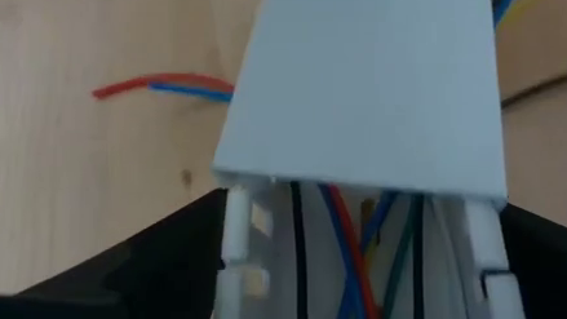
> For this image, determine the depth of the spot at pixel (82, 160). Use mm.
149
> With the spot at pixel (376, 280) as zero, what's the depth of the spot at pixel (506, 14) (mm)?
22
> Depth of the spot at pixel (360, 295) from the viewer (mm)?
106
> Distance of the spot at pixel (360, 295) relative to the spot at pixel (554, 265) (mm)?
48
> What's the depth of the spot at pixel (132, 239) in this frame (mm)?
78
> Give me the range from the camera to the spot at pixel (554, 265). Use mm.
71
> Estimate how far from the lens the spot at pixel (171, 240) is. Use mm.
76
